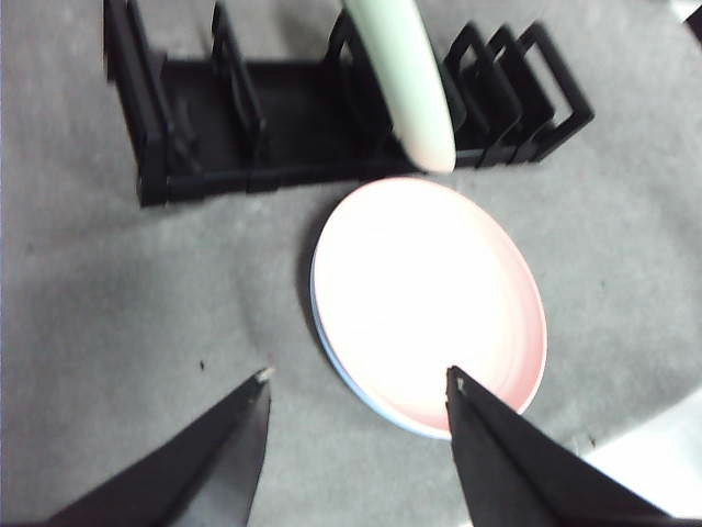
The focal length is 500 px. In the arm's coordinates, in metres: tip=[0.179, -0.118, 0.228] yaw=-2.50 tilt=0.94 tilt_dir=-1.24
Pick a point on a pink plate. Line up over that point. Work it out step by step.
Pink plate: pixel (428, 298)
Where the gripper would land: (224, 481)
Error right in the picture ≈ 0.145 m
Error up in the picture ≈ 0.141 m
Picture right, in the arm's axes = (cos(yaw), sin(yaw)) = (cos(-2.50), sin(-2.50)) = (-0.801, -0.598)
Picture up, in the arm's axes = (-sin(yaw), cos(yaw)) = (0.598, -0.801)
Move = error right × picture right + error up × picture up = 0.145 × (-0.801, -0.598) + 0.141 × (0.598, -0.801) = (-0.032, -0.200) m
Goal = tip + move = (0.179, -0.118) + (-0.032, -0.200) = (0.147, -0.318) m
Length of the move = √((-0.032)² + (-0.200)²) = 0.203 m
Lined up to begin with (within 0.02 m)? 0.203 ≥ 0.02, so no
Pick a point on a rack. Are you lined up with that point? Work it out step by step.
Rack: pixel (207, 142)
Where the gripper would land: (224, 481)
Error right in the picture ≈ -0.044 m
Error up in the picture ≈ 0.227 m
Picture right, in the arm's axes = (cos(yaw), sin(yaw)) = (cos(-2.50), sin(-2.50)) = (-0.801, -0.598)
Picture up, in the arm's axes = (-sin(yaw), cos(yaw)) = (0.598, -0.801)
Move = error right × picture right + error up × picture up = -0.044 × (-0.801, -0.598) + 0.227 × (0.598, -0.801) = (0.171, -0.156) m
Goal = tip + move = (0.179, -0.118) + (0.171, -0.156) = (0.350, -0.274) m
Length of the move = √(0.171² + (-0.156)²) = 0.231 m
Lined up (within 0.02 m)? 0.231 ≥ 0.02, so no
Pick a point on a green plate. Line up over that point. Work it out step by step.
Green plate: pixel (407, 76)
Where the gripper would land: (224, 481)
Error right in the picture ≈ 0.059 m
Error up in the picture ≈ 0.211 m
Picture right, in the arm's axes = (cos(yaw), sin(yaw)) = (cos(-2.50), sin(-2.50)) = (-0.801, -0.598)
Picture up, in the arm's axes = (-sin(yaw), cos(yaw)) = (0.598, -0.801)
Move = error right × picture right + error up × picture up = 0.059 × (-0.801, -0.598) + 0.211 × (0.598, -0.801) = (0.079, -0.204) m
Goal = tip + move = (0.179, -0.118) + (0.079, -0.204) = (0.258, -0.322) m
Length of the move = √(0.079² + (-0.204)²) = 0.219 m
Lined up to begin with (within 0.02 m)? 0.219 ≥ 0.02, so no
